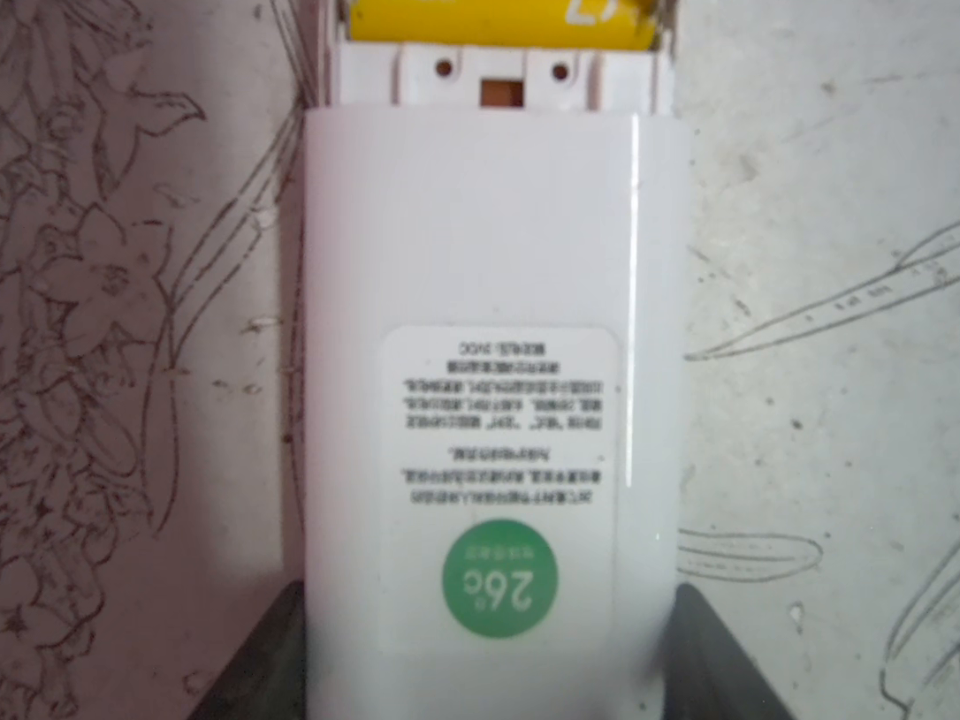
Question: the round green sticker, width
Answer: About 1.5 cm

